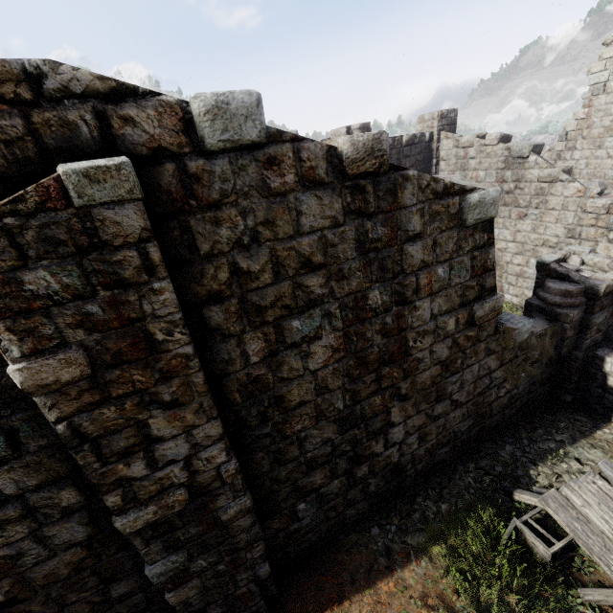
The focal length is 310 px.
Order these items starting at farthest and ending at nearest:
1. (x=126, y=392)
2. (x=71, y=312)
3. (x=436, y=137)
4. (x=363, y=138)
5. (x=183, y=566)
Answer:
(x=436, y=137)
(x=183, y=566)
(x=363, y=138)
(x=126, y=392)
(x=71, y=312)

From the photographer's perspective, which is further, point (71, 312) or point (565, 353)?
point (565, 353)

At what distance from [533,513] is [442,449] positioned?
1.71m

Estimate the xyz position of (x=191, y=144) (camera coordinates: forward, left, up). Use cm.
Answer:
(274, 103, 145)

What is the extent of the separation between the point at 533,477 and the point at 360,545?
3887 mm

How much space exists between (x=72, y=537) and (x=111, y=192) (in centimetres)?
392

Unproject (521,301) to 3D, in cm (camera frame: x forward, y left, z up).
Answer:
(1345, -943, 23)

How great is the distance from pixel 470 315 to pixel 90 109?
5.78 meters

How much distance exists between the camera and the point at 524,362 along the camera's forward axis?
6902 mm

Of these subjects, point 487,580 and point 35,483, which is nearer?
point 35,483

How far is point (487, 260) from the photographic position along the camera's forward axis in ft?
16.8

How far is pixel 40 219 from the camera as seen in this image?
2.17 metres

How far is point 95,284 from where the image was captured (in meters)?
2.44

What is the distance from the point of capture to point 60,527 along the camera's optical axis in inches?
135

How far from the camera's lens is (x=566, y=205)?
36.0 ft

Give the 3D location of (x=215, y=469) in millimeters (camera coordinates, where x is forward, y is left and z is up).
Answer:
(3594, 1061, -1915)

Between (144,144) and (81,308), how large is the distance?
57.6 inches

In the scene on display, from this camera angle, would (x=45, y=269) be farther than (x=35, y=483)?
No

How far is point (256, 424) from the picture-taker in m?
4.14

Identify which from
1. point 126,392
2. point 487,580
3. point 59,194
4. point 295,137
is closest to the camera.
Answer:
point 59,194

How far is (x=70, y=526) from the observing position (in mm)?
3465

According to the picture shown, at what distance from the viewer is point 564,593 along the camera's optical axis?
15.3 ft

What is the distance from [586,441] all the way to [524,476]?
1938mm
